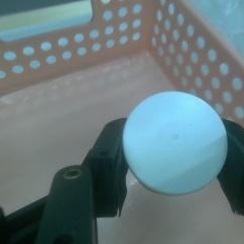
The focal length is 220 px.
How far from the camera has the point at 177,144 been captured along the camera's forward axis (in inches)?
3.15

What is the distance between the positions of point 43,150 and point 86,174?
0.138 m

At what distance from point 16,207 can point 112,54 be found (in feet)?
0.545

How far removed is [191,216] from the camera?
16.9cm

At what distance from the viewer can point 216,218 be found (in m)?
0.167

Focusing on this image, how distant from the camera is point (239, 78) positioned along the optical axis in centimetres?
14.4

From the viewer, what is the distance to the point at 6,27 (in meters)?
0.225

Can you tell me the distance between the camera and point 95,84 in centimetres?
22.9

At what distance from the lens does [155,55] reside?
238 mm

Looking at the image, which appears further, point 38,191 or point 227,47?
point 38,191

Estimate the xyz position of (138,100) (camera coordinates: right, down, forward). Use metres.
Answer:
(0.017, -0.022, 0.220)

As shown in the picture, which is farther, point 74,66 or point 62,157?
point 74,66

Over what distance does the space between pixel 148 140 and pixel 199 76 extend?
124 mm

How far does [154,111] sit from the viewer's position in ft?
0.283

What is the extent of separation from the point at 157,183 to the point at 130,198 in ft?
0.346

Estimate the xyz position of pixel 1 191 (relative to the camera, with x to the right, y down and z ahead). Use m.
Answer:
(-0.092, 0.054, 0.181)

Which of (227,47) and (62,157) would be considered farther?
(62,157)
